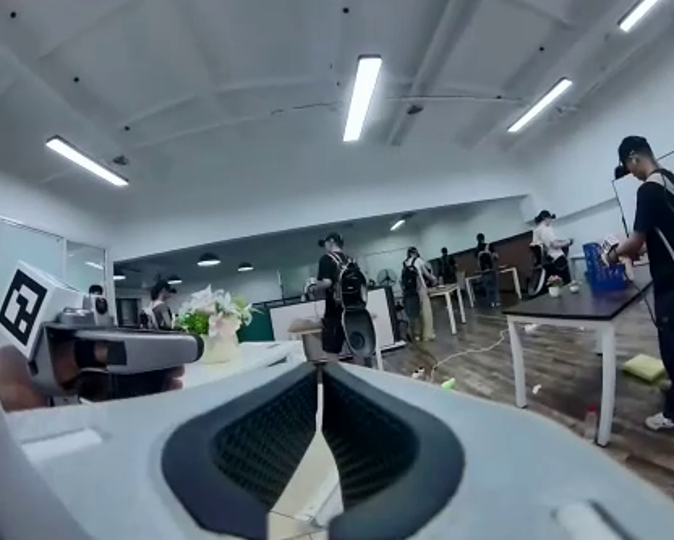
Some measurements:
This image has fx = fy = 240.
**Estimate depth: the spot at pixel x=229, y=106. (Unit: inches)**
104 in

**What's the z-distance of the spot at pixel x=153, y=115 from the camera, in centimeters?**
238 cm

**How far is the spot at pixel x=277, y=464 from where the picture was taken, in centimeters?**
8 cm

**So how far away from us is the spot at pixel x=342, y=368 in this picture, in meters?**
0.10 m

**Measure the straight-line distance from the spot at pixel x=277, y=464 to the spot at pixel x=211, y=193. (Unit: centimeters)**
421 cm

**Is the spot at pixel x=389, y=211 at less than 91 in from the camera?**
no

